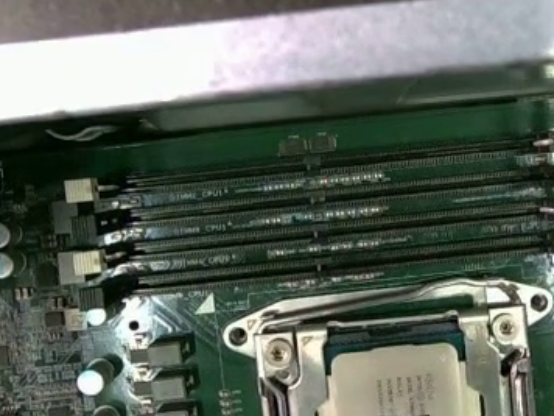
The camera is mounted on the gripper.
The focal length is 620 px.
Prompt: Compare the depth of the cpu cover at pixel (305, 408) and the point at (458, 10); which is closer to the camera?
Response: point at (458, 10)

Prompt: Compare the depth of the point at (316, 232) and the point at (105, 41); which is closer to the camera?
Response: point at (105, 41)

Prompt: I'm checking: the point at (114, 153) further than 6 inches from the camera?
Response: Yes

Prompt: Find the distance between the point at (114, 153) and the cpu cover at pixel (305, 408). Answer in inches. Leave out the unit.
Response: 3.8

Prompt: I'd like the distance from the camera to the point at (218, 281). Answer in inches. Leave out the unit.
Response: 7.7

